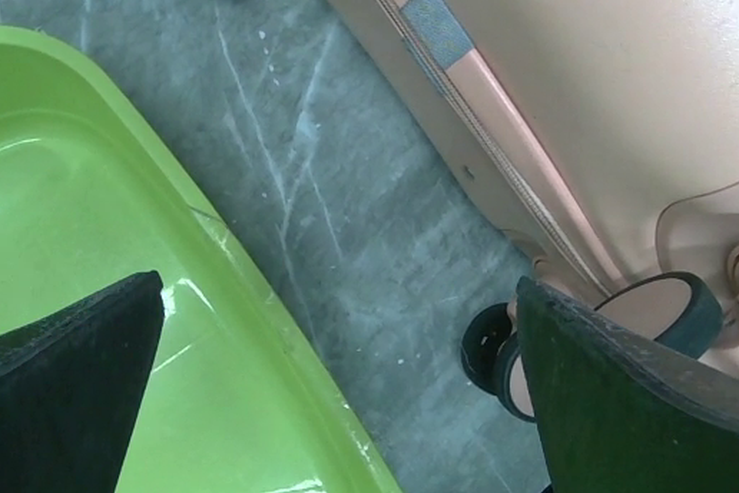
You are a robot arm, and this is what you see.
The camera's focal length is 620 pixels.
Flicking between left and right images of a stereo camera here, which would appear to jump less: the luggage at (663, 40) or the wheel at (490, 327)? the wheel
In pixel coordinates, is x of the luggage minus x of the wheel negative or positive? positive
In the camera image, if the gripper moves a little to the left, is it moving away from or toward the wheel? away from
If something struck the luggage on its left as seen in the photo, would the luggage move toward the middle or the edge of the frame? the edge
In a depth map where nearer surfaces are rendered brighter, which of the wheel or the luggage would appear brighter? the luggage
